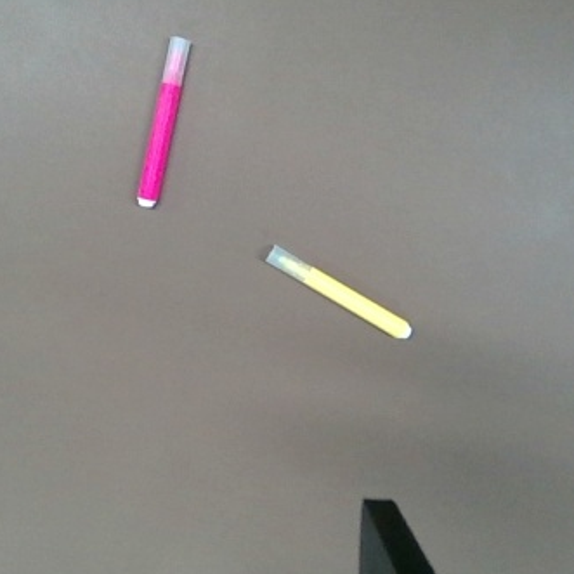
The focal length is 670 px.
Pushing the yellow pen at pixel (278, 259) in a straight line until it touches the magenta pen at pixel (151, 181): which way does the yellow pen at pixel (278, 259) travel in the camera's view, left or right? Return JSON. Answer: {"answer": "left"}
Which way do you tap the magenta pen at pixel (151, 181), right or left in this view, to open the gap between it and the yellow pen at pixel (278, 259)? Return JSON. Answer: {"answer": "left"}
